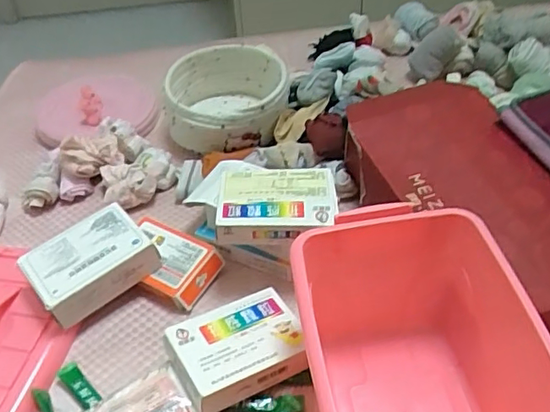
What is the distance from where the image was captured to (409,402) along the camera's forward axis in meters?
0.58

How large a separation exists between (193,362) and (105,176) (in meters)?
0.37

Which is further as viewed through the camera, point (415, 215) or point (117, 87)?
point (117, 87)

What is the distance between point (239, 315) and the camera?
0.62m

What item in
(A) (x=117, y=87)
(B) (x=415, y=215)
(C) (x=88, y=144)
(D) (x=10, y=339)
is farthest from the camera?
(A) (x=117, y=87)

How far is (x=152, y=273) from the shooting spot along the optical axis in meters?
0.69

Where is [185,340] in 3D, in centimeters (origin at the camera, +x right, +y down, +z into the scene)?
(-9.6, 14.4, 59.9)

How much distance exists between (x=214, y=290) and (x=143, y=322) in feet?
0.31

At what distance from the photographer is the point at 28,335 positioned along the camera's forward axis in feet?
2.16

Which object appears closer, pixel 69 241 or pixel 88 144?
pixel 69 241

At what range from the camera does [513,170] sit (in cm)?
71.0

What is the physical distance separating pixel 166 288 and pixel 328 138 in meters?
0.33

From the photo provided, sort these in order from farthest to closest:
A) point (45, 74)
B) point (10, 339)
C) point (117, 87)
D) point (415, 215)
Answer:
point (45, 74) → point (117, 87) → point (10, 339) → point (415, 215)

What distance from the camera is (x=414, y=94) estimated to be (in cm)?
83.7

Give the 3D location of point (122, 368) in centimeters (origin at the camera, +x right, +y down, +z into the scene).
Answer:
(-17.6, 18.7, 64.6)

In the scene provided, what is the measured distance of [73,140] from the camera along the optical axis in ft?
2.70

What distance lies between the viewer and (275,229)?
0.63 meters

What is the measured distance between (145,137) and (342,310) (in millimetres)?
491

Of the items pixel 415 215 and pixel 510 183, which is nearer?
pixel 415 215

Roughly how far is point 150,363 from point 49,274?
0.512ft

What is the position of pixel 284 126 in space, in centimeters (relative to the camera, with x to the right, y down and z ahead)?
(1.4, -12.4, 87.6)

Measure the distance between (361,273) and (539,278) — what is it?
18.7cm

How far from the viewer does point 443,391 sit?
1.929 feet
